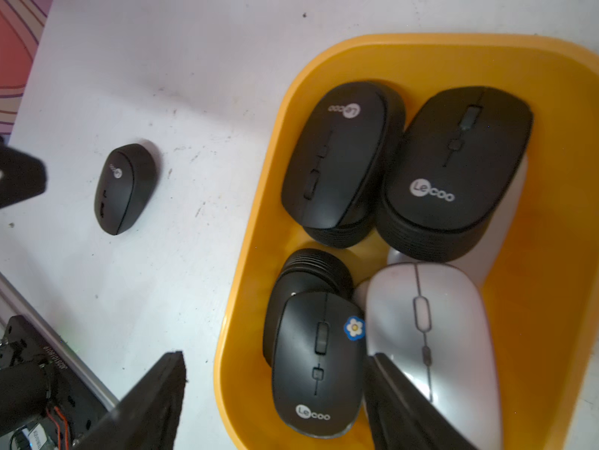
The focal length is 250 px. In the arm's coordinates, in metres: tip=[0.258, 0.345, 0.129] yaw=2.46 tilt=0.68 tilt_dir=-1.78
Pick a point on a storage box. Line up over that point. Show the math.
Storage box: at (572, 156)
Spot straight below the gripper: (315, 329)
Error right in the picture ≈ 0.128 m
Error up in the picture ≈ 0.087 m
Picture right, in the arm's axes = (cos(yaw), sin(yaw)) = (cos(2.46), sin(2.46)) = (-0.777, 0.630)
Picture up, in the arm's axes = (-sin(yaw), cos(yaw)) = (-0.630, -0.777)
Move = error right * picture right + error up * picture up = 0.128 * (-0.777, 0.630) + 0.087 * (-0.630, -0.777) = (-0.154, 0.013) m
Target = tip + move = (0.258, 0.345) + (-0.154, 0.013) = (0.104, 0.358) m
Length of the move = sqrt((-0.154)^2 + 0.013^2) = 0.155 m
Lined up to begin with (within 0.02 m)? 0.155 >= 0.02, so no
